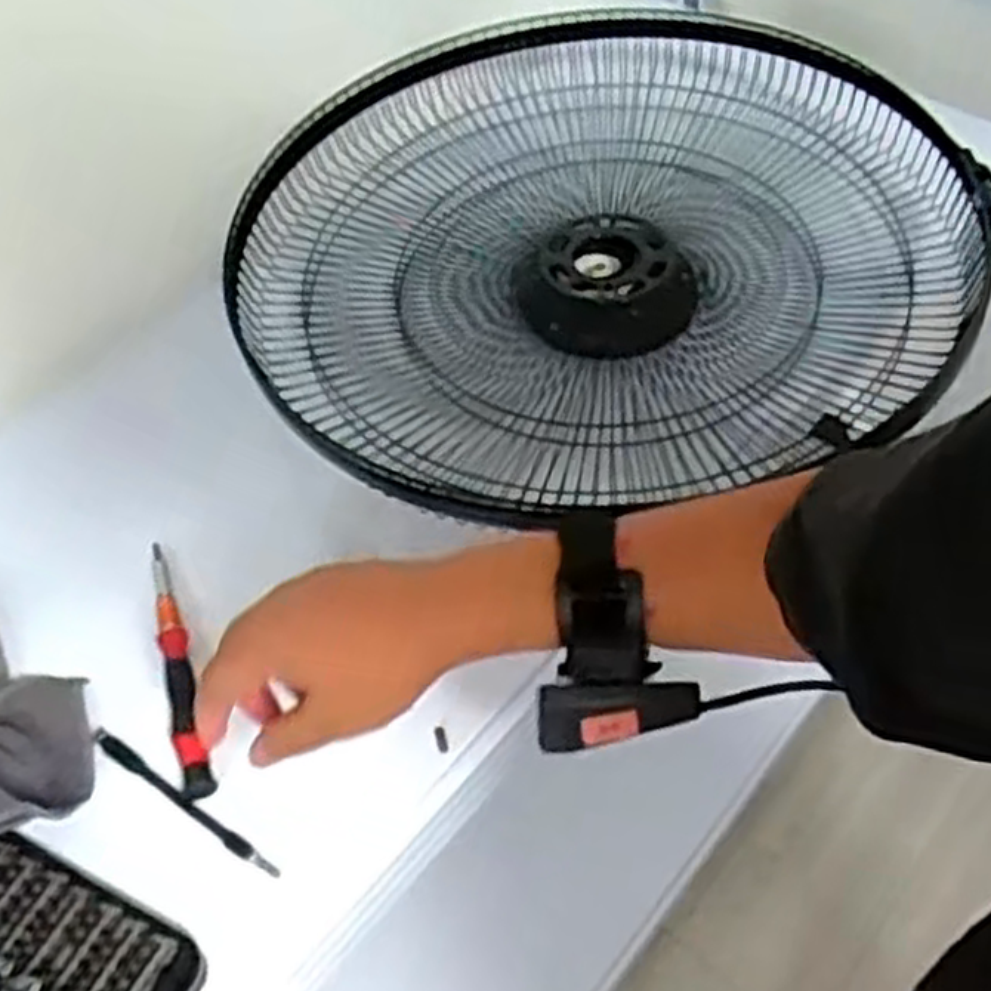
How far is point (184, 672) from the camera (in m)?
0.59
